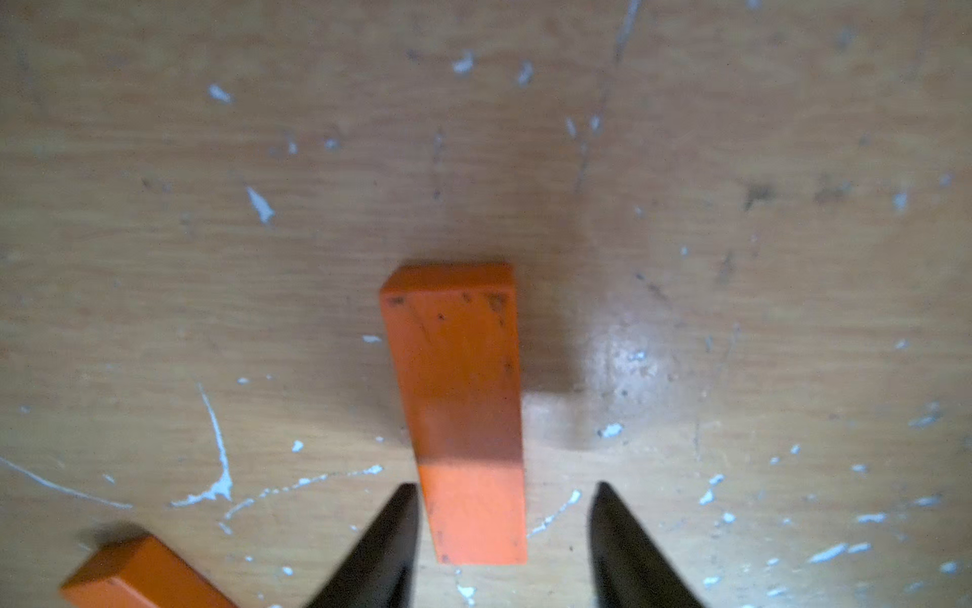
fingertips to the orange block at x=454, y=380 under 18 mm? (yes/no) No
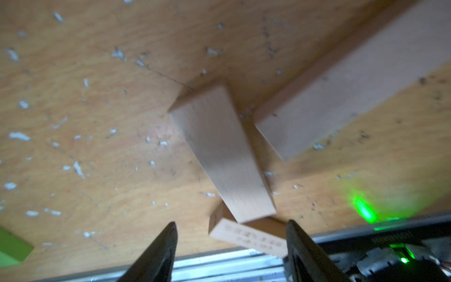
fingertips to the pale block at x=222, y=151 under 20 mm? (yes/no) No
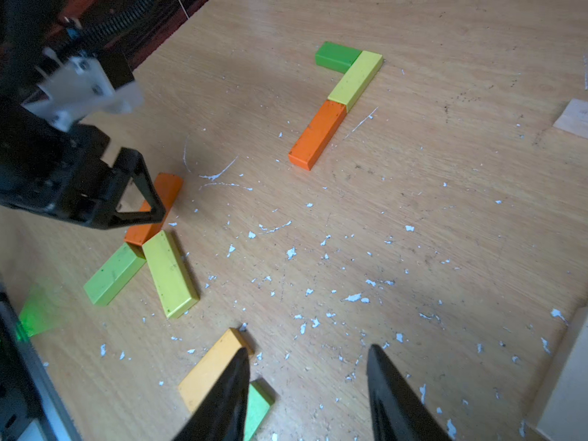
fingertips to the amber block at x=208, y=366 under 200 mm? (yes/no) Yes
